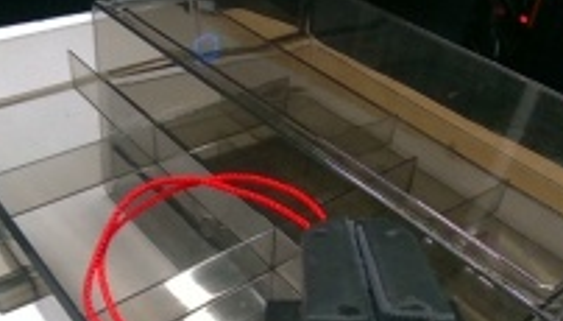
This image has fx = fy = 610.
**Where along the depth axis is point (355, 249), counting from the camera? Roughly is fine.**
about 10 cm

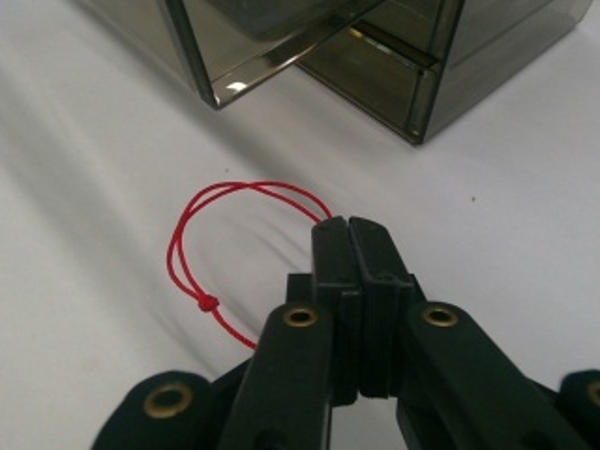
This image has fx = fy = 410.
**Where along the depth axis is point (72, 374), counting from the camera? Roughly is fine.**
about 12 cm

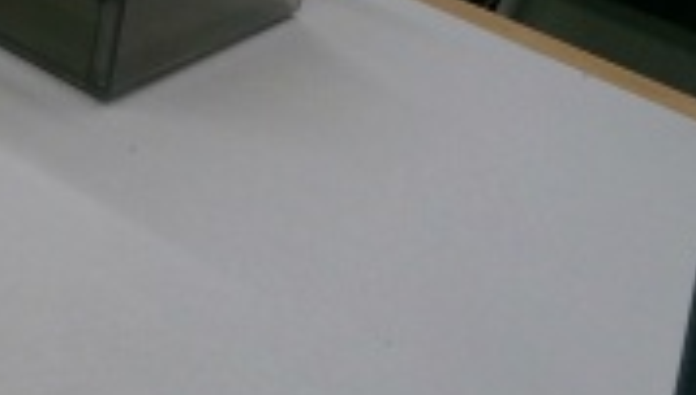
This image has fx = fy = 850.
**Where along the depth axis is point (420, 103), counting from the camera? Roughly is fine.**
about 33 cm

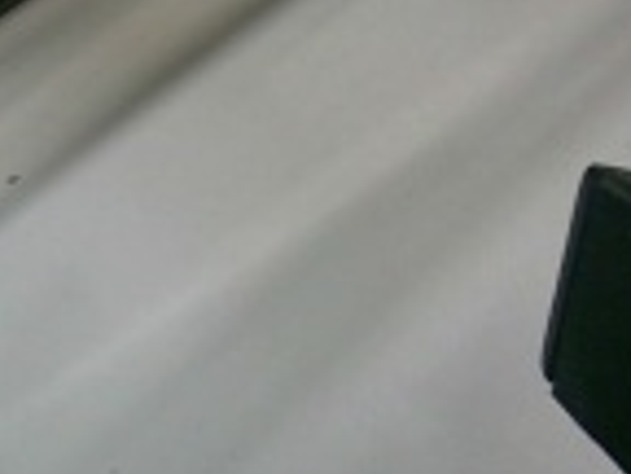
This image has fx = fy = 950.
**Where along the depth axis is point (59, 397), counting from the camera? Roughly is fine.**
about 15 cm

